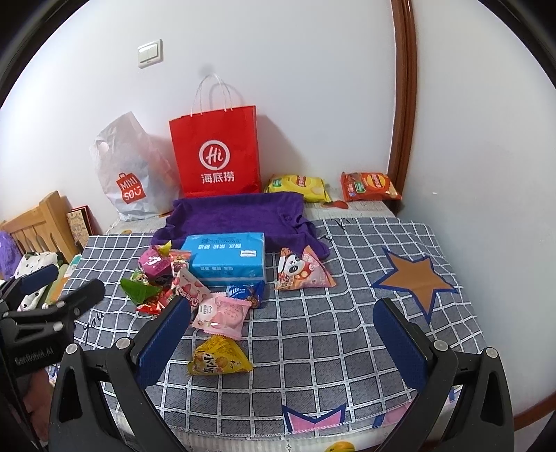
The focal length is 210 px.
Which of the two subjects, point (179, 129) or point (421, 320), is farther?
point (179, 129)

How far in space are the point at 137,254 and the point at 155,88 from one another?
1.645 ft

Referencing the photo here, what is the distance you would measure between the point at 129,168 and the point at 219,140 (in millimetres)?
270

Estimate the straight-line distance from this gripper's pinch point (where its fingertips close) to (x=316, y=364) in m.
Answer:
0.187

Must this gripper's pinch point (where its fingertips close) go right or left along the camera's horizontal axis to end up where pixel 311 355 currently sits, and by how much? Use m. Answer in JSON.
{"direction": "right", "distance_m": 0.039}

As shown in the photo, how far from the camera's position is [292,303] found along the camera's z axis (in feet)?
1.108

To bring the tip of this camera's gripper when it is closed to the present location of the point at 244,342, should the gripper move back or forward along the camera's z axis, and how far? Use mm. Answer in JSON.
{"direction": "forward", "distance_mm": 143}

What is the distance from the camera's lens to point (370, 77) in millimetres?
491

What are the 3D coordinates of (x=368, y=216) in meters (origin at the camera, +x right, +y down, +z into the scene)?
(0.234, -0.054, 0.549)

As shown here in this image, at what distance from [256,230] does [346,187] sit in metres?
0.325

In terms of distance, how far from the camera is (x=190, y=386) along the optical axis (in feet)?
0.715

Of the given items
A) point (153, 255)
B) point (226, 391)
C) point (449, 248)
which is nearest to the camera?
point (226, 391)

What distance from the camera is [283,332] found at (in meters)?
0.288

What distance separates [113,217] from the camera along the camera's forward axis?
0.708 m

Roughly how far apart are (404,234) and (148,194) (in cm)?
70.4

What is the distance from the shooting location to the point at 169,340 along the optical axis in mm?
78

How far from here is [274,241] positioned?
1.391ft

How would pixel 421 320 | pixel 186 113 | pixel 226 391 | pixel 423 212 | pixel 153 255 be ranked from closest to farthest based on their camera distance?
pixel 226 391 < pixel 421 320 < pixel 153 255 < pixel 186 113 < pixel 423 212

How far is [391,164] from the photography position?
661 millimetres

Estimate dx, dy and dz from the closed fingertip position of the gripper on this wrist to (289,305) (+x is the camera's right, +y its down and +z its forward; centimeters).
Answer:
(1.1, 7.5, 20.5)

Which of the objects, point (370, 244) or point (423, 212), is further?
point (423, 212)

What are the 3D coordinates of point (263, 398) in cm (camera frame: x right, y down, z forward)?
(-2.4, 20.4, 21.2)

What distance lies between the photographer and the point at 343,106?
55.7cm

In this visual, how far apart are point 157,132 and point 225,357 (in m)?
0.664

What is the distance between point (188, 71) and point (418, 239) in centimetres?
79.3

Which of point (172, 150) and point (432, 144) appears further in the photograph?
point (172, 150)

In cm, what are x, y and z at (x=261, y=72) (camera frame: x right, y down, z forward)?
(-5.9, -46.8, 48.0)
